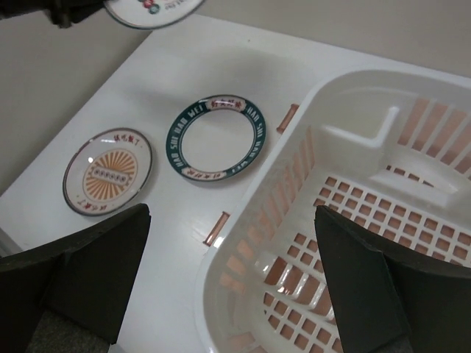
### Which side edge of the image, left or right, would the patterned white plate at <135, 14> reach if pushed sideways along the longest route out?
Right

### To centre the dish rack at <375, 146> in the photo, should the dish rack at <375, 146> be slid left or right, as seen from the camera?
Left

